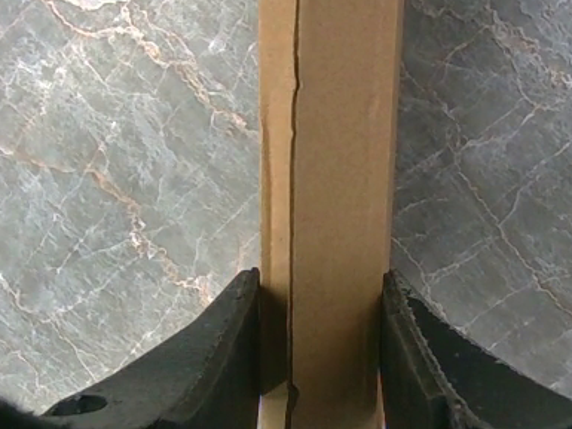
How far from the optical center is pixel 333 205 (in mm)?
122

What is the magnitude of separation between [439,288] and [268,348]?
100 millimetres

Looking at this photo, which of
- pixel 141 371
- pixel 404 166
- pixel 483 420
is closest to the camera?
pixel 483 420

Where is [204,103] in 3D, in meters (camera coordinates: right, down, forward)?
(-0.026, -0.036, 0.209)

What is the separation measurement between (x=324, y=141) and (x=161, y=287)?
0.406 feet

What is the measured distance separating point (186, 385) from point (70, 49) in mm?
159

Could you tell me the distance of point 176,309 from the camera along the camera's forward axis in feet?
0.743

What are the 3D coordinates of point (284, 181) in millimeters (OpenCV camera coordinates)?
(0, -6, 121)

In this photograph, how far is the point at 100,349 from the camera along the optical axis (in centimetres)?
23.4

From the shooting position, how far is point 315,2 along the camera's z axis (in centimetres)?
11.3

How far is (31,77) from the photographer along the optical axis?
21.5cm

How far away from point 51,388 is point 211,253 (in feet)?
0.269

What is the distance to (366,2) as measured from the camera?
0.375 ft

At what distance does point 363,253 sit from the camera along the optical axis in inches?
4.89

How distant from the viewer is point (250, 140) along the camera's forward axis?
20.9 cm

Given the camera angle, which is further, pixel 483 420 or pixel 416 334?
pixel 416 334

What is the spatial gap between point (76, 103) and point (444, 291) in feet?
0.448

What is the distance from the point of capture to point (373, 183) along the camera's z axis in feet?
0.401

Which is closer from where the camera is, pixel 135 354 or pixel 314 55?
pixel 314 55

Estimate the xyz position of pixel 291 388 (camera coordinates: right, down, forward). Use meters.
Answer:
(0.001, 0.033, 0.124)

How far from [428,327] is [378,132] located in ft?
0.125

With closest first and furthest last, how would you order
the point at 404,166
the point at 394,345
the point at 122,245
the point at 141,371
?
the point at 141,371 < the point at 394,345 < the point at 404,166 < the point at 122,245

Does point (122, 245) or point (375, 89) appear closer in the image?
point (375, 89)
